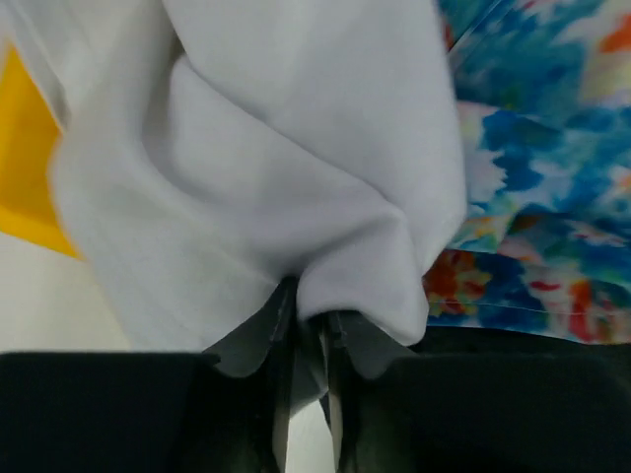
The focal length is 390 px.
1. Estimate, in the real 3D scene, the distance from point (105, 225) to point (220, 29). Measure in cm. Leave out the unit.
8.4
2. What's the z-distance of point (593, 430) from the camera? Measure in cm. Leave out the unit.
3.1
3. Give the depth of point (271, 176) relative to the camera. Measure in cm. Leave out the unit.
13.1
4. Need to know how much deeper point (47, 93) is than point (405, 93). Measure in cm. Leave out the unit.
5.0
